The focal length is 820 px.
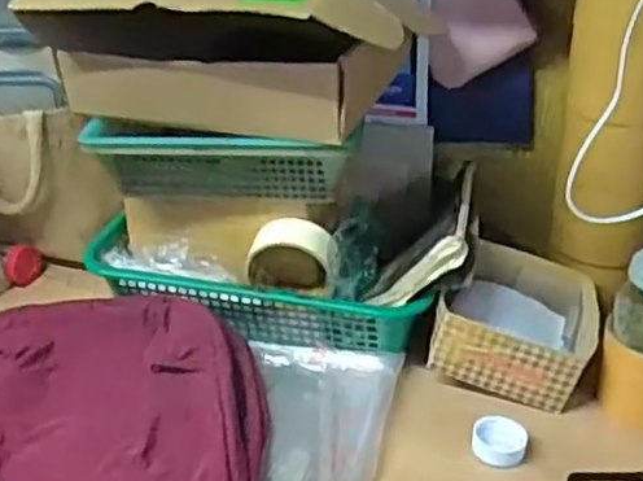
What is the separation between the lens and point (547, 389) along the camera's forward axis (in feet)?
2.364

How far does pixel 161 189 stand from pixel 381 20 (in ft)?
0.906

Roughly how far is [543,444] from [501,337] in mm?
91

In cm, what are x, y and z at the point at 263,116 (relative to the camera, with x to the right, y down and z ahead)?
(-4.9, -10.5, 69.1)

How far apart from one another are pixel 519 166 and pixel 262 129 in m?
0.324

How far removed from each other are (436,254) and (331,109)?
6.02 inches

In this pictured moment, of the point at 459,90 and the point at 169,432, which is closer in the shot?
the point at 169,432

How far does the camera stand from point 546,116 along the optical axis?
0.851 meters

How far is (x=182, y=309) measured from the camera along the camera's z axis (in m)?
0.781

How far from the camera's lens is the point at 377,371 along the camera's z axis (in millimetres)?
751

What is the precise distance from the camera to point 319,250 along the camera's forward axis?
0.738m

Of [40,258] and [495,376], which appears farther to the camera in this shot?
[40,258]

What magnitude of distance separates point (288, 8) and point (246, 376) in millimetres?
302

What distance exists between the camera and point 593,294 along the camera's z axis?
0.801m

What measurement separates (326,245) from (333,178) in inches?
2.42

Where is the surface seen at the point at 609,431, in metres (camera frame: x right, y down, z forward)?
(0.236, 0.157, 0.698)

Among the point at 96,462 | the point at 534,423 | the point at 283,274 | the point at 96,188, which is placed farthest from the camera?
the point at 96,188

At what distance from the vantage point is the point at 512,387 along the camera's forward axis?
0.728 metres

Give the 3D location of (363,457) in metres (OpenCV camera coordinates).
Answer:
(0.033, 0.172, 0.662)

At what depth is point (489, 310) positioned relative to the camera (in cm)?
80.7

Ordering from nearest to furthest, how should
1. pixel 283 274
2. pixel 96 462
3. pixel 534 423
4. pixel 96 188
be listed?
pixel 96 462 < pixel 534 423 < pixel 283 274 < pixel 96 188

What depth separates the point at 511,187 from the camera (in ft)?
2.940

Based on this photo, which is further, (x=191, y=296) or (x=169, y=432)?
(x=191, y=296)
